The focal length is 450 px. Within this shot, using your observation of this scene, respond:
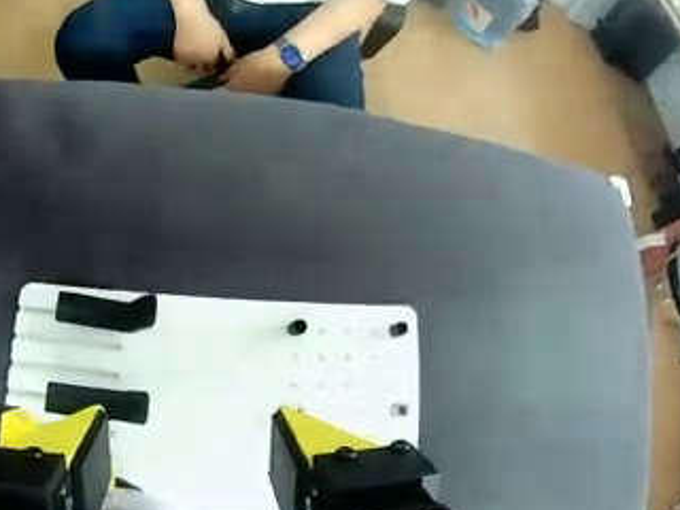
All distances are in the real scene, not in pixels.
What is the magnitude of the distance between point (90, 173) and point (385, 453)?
1.043 feet

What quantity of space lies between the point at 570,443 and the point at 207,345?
1.196 ft

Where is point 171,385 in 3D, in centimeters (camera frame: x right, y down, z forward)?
(-10.9, 8.8, 27.5)

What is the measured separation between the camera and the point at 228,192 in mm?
343

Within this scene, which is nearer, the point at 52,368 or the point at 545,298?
the point at 52,368

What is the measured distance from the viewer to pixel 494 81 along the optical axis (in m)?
1.72

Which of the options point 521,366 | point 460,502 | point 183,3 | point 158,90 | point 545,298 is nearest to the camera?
point 460,502

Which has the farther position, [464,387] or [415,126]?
[415,126]

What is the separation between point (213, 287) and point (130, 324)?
7.1 cm

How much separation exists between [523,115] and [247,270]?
5.672 feet

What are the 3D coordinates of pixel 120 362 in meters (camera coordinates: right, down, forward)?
(-0.143, 0.073, 0.268)

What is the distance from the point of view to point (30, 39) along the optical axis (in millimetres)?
1122

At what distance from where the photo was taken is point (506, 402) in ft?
1.21

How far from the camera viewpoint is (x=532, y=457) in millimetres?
361

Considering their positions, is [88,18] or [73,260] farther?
[88,18]

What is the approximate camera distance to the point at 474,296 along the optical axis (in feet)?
1.27

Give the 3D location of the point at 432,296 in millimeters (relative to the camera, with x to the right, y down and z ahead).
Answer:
(79, 34, 374)

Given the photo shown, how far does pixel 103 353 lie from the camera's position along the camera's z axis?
0.27 metres

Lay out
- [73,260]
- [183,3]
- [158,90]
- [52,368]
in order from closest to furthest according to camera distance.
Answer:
1. [52,368]
2. [73,260]
3. [158,90]
4. [183,3]

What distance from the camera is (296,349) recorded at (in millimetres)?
314

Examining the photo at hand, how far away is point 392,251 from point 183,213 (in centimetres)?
17.1

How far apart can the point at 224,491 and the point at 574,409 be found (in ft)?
1.13

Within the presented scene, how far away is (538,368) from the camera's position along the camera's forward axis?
1.284 ft
